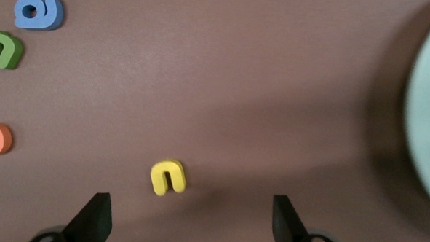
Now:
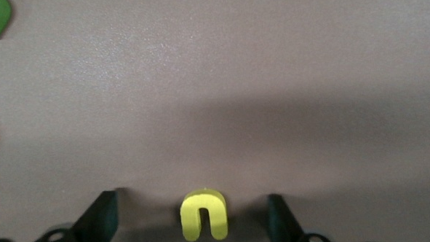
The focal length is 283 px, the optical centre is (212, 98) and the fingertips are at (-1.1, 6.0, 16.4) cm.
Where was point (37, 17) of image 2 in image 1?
[41, 51]
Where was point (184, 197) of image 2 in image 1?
[153, 165]
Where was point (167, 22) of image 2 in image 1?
[131, 47]
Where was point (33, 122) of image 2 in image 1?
[45, 124]
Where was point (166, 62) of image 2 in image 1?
[133, 74]
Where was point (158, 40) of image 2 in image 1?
[126, 59]
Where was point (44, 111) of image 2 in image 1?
[52, 116]
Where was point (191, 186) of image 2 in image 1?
[158, 158]
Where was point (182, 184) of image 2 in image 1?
[151, 158]
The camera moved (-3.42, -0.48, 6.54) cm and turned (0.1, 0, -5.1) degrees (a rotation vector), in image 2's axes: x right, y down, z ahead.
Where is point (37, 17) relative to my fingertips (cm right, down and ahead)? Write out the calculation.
Match in image 1: (41, 51)
Lens distortion: small
With the camera's turn undone = (41, 51) rotated by (-0.1, 0, 5.1) degrees = (46, 36)
Disparity in y = 36 - 17 = 19 px
Pixels from centre = 36 - 98 = -62 px
Depth = (focal length * move down - pixels from centre * move ahead) / disparity = (283 * (-0.48) - (-62) * 6.54) / 19 = (-135.84 - (-405.48)) / 19 = 269.64 / 19 = 14.2 cm
Right of the camera = (x - centre x) * depth / focal length = (37 - 212) * 14.2 / 283 = -8.8 cm
Down from the camera = (y - centre y) * depth / focal length = (17 - 98) * 14.2 / 283 = -4.1 cm
From the fingertips = (right, down, depth) - fingertips = (-8.8, -4.1, 14.2) - (-1.1, 6.0, 16.4) = (-7.7, -10.1, -2.2) cm
Is that point where the fingertips would close? no
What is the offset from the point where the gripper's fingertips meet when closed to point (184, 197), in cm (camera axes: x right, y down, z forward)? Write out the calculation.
Match in image 1: (153, 165)
Lens distortion: small
With the camera's turn undone = (153, 165) rotated by (-0.1, 0, 5.1) degrees = (147, 160)
Disparity in x = 147 - 184 = -37 px
Pixels from centre = 147 - 212 = -65 px
Depth = (focal length * move right - pixels from centre * move ahead) / disparity = (283 * (-3.42) - (-65) * 6.54) / (-37) = (-967.86 - (-425.1)) / (-37) = -542.76 / (-37) = 14.7 cm
Right of the camera = (x - centre x) * depth / focal length = (184 - 212) * 14.7 / 283 = -1.5 cm
Down from the camera = (y - centre y) * depth / focal length = (197 - 98) * 14.7 / 283 = 5.1 cm
From the fingertips = (right, down, depth) - fingertips = (-1.5, 5.1, 14.7) - (-1.1, 6.0, 16.4) = (-0.4, -0.9, -1.7) cm
Is that point where the fingertips would close? maybe
